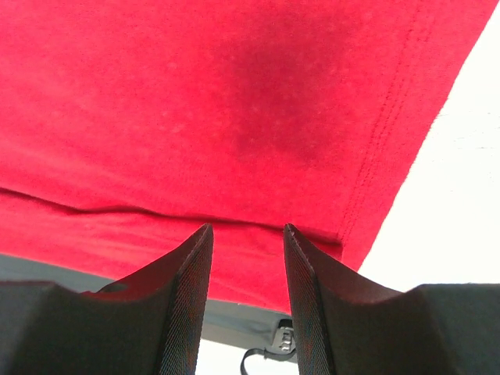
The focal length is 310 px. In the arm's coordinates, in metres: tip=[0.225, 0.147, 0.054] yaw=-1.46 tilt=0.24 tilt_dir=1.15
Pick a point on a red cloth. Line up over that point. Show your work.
Red cloth: pixel (248, 116)
Going straight down, the gripper lands at: (263, 176)
Gap right in the image ~ -0.008 m
Gap up in the image ~ 0.038 m
Image right, in the arm's axes = (cos(yaw), sin(yaw)) = (cos(-1.46), sin(-1.46)) = (0.111, -0.994)
Image up, in the arm's axes = (-sin(yaw), cos(yaw)) = (0.994, 0.111)
Move = gap right * image right + gap up * image up = -0.008 * (0.111, -0.994) + 0.038 * (0.994, 0.111) = (0.037, 0.012) m
New position = tip + move = (0.225, 0.147) + (0.037, 0.012) = (0.262, 0.159) m
Length of the move = sqrt(0.037**2 + 0.012**2) = 0.039 m
Lined up to begin with (within 0.02 m)? 0.039 >= 0.02, so no
